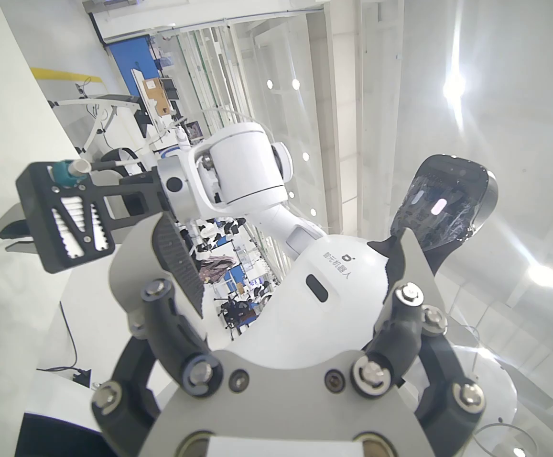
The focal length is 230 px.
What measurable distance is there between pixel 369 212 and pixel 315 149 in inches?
85.33

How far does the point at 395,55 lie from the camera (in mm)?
3502

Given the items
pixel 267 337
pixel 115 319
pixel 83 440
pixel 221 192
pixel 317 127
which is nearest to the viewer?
pixel 221 192

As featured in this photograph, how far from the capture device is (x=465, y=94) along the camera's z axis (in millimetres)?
2883

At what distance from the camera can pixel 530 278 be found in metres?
2.976

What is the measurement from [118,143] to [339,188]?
449.4cm

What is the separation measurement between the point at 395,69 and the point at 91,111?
4534 mm

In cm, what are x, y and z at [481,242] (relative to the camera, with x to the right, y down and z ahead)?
(335.4, 24.5, 346.7)

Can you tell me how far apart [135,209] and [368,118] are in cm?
535.7

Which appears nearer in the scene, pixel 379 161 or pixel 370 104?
pixel 370 104

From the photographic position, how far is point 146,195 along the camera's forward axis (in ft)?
0.646

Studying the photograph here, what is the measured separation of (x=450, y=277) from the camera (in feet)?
14.004

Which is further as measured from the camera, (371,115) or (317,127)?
(317,127)

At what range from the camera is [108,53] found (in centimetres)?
439.3

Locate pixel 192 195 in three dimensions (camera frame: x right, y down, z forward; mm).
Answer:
(-83, -33, 228)

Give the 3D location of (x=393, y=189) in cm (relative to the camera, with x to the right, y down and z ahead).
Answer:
(254.3, -85.4, 482.0)

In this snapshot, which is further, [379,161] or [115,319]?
[379,161]

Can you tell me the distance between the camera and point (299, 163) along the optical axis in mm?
6589

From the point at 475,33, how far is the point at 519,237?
9.286 feet

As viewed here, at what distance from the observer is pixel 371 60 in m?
3.938

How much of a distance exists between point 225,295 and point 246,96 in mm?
5126

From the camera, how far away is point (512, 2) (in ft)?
6.290

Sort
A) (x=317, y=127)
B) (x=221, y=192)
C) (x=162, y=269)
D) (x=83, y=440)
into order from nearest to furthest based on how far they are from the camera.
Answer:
1. (x=162, y=269)
2. (x=221, y=192)
3. (x=83, y=440)
4. (x=317, y=127)
